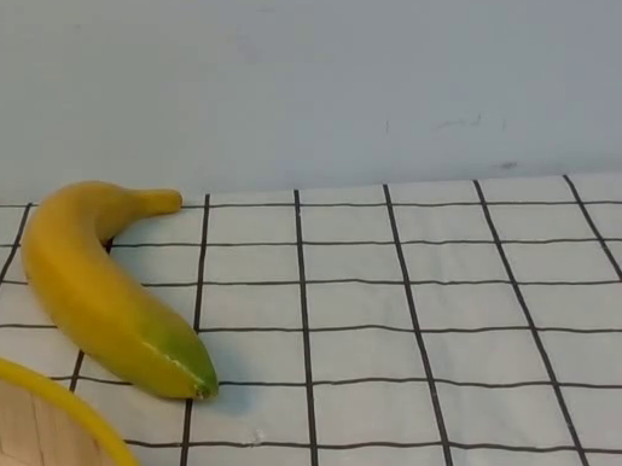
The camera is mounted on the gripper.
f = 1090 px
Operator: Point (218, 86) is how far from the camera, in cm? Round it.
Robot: Depth: 45 centimeters.
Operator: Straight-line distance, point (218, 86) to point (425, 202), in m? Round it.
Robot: Somewhere around 0.10 meters.
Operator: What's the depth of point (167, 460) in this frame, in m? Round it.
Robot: It's 0.33 meters away.
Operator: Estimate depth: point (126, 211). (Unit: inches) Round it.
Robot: The camera is 18 inches from point (126, 211).
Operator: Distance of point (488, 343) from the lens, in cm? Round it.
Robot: About 38 centimeters.
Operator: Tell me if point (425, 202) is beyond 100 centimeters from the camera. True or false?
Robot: false
